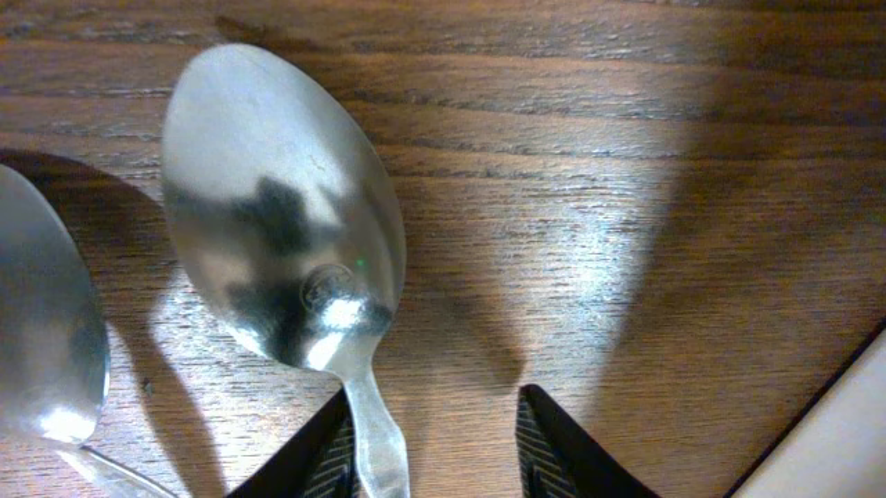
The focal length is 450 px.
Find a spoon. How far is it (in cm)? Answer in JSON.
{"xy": [284, 220], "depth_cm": 6.2}
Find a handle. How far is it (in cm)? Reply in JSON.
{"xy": [382, 465], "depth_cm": 10.9}
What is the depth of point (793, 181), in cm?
7.3
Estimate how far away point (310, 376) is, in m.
0.09
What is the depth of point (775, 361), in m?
0.10
